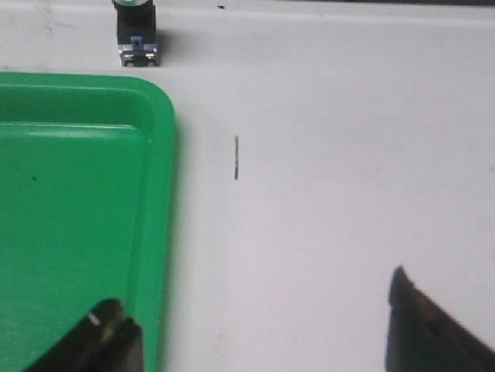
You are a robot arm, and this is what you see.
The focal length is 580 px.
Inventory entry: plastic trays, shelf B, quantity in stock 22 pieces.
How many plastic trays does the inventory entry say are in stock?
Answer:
The entry says 22 pieces are in stock.
According to the camera on the gripper, do we move up or down to point at the spot seen at (x=131, y=8)? Answer in a sentence.
Answer:
It's up.
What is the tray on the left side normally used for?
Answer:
It is normally used for holding or carrying items.
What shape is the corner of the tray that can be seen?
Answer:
Rounded
From where this photo was taken, how far away is the spot seen at (x=131, y=8)? Answer in a sentence.
Answer:
The depth is 16.3 inches.
From the jaws, how far left or right is the spot seen at (x=131, y=8)? Tell me briefly.
Answer:
Probably 3.5 inches left.
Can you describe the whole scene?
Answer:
A green tray sits on a pale, mostly bare surface, at the left of the view. A small dark object stands near the top edge, and there is a short dark mark on the surface. Two blurry dark gripper tips show at the bottom.
